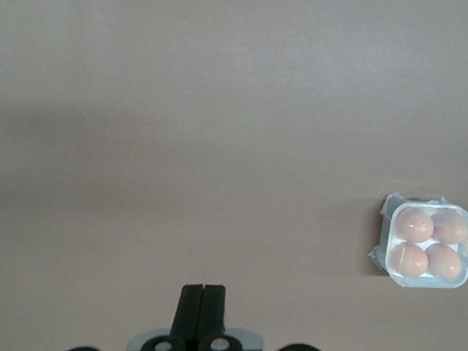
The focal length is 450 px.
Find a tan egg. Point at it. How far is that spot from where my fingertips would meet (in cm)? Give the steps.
Where the fingertips would meet: pixel (204, 310), depth ~ 16.4 cm
Tan egg: pixel (413, 224), depth ~ 52.8 cm
Forward = object depth - fingertip depth = 52.8 - 16.4 = 36.4 cm
Right of the fingertips ~ 22.7 cm
Down from the fingertips ~ 3.5 cm
Distance = sqrt(forward**2 + right**2 + down**2) = sqrt(36.4**2 + 22.7**2 + 3.5**2) = 43.0 cm
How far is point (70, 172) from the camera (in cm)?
50.5
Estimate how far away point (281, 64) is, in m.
0.522
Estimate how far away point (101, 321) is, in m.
0.539
